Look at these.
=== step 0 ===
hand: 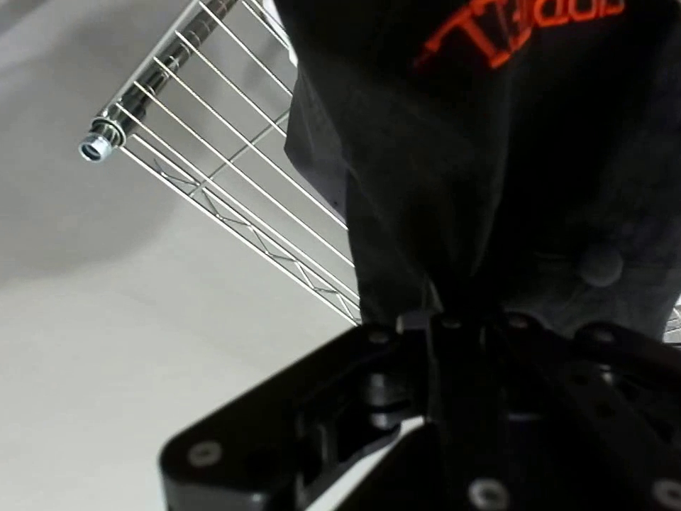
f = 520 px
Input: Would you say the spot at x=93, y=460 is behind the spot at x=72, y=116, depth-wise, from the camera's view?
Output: No
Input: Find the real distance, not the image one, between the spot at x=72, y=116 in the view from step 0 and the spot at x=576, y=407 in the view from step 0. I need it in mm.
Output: Around 856 mm, point to point.
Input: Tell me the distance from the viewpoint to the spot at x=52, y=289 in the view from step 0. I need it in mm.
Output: 666 mm from the camera.
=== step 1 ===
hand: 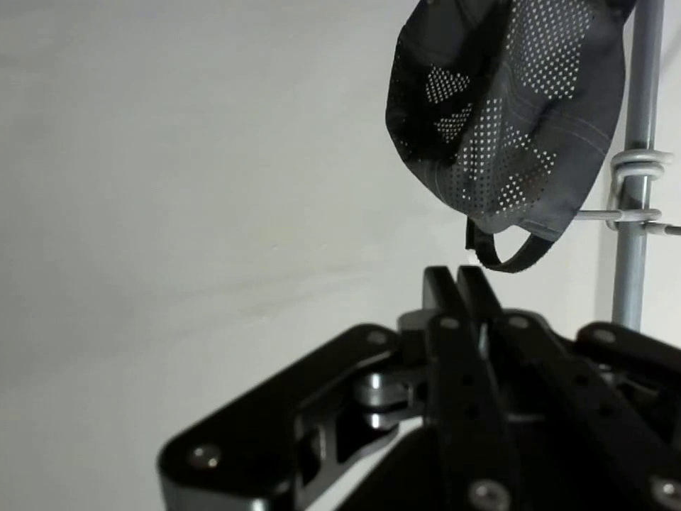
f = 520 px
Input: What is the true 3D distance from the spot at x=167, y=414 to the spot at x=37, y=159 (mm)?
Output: Close to 570 mm.
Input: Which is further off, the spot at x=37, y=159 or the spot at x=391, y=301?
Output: It would be the spot at x=37, y=159.
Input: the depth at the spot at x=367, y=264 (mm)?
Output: About 802 mm.
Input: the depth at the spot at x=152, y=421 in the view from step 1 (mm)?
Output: Somewhere near 928 mm.
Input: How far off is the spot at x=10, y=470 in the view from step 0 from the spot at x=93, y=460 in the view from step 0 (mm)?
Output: About 79 mm apart.
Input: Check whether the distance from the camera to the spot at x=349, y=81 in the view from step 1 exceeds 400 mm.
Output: Yes
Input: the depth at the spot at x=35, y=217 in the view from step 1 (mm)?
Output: The depth is 1055 mm.
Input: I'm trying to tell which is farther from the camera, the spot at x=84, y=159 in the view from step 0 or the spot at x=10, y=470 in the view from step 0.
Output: The spot at x=84, y=159 in the view from step 0, by depth.
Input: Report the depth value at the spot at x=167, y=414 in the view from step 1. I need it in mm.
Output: It's about 918 mm away.
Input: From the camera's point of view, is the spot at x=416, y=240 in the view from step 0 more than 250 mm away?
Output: No
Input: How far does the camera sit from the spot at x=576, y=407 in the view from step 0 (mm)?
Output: Its depth is about 88 mm.
